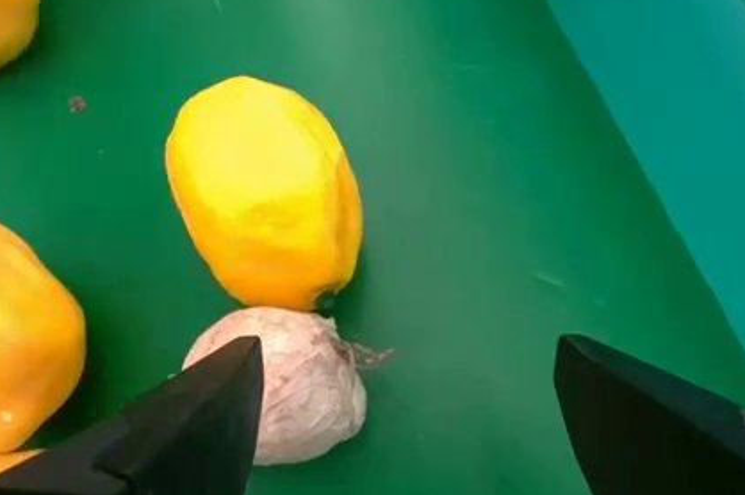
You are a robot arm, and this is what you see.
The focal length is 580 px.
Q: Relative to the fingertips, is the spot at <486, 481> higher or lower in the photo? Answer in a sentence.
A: The spot at <486, 481> is lower in the photo.
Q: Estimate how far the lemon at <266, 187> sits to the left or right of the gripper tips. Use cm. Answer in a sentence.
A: The lateral move that lines the hand up with the lemon at <266, 187> is 3 cm to the left.
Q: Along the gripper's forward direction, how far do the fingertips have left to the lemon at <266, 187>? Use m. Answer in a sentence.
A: The lemon at <266, 187> lies ahead of the gripper tips, along the gripper axis, by 0.05 m.
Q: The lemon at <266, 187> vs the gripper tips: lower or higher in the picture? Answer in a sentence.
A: In the picture, the lemon at <266, 187> appears higher than the gripper tips.
